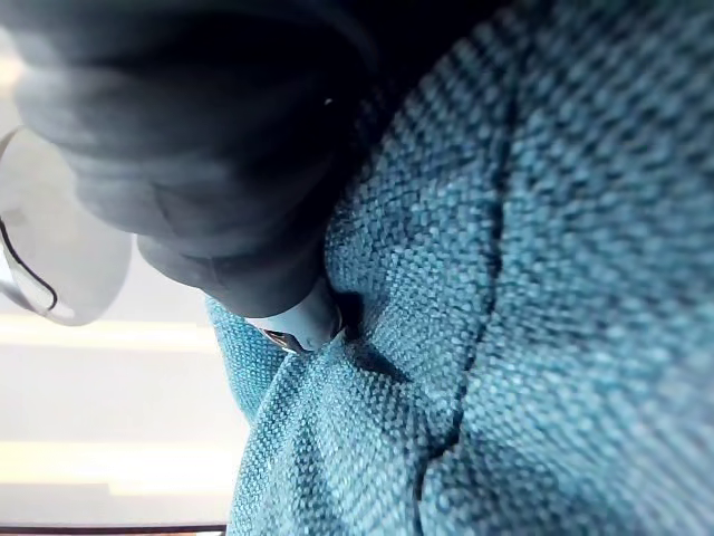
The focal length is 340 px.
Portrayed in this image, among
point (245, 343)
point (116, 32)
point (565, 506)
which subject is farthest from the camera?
point (245, 343)

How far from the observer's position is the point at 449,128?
52 mm

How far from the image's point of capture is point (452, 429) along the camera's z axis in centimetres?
6.6

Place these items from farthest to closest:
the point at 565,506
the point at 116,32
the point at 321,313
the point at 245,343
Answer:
1. the point at 245,343
2. the point at 321,313
3. the point at 565,506
4. the point at 116,32

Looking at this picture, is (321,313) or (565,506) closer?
(565,506)

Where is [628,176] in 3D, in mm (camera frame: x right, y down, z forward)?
(32, -12, 38)

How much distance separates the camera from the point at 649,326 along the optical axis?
42 millimetres

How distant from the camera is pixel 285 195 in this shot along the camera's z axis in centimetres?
6.3

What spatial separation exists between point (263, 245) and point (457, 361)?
4.5cm

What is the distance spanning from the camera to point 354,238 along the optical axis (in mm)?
72

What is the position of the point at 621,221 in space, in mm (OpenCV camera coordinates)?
(33, -7, 41)

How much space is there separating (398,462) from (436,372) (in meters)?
0.02

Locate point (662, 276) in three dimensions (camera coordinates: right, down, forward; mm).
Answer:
(37, -1, 40)

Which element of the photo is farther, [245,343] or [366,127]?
[245,343]

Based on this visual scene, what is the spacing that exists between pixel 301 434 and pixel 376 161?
0.227 feet

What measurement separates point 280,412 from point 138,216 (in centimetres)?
7.3

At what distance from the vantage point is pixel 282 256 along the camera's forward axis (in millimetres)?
72

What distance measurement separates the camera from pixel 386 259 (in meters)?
0.07

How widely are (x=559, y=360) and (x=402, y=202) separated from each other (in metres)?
0.04

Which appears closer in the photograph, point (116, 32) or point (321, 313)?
point (116, 32)

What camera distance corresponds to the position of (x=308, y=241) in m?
0.07

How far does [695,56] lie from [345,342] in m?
0.07

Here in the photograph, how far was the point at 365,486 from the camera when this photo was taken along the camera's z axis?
7.4 cm
